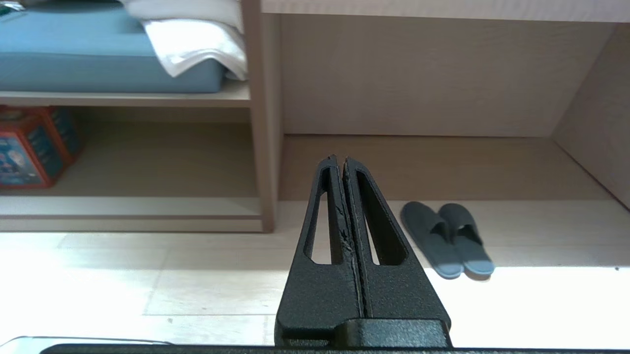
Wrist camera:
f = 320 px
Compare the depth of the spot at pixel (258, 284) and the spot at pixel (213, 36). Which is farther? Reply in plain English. Of the spot at pixel (258, 284) and the spot at pixel (213, 36), the more distant from the viewpoint is the spot at pixel (258, 284).
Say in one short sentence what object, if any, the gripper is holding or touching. The gripper isn't holding or touching any object.
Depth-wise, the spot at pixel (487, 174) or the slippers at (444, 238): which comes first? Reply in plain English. Between the slippers at (444, 238) and the spot at pixel (487, 174), the nearer to the camera turns out to be the slippers at (444, 238).
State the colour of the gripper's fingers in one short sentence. The gripper's fingers are black.
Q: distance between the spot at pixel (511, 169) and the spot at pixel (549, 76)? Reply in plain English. The direct distance between the spot at pixel (511, 169) and the spot at pixel (549, 76) works out to 382 mm.
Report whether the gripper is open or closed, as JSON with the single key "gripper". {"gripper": "closed"}
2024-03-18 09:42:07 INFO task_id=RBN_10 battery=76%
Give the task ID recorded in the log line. RBN_10
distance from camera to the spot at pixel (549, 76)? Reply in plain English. From the viewpoint of this photo, the spot at pixel (549, 76) is 1192 mm away.
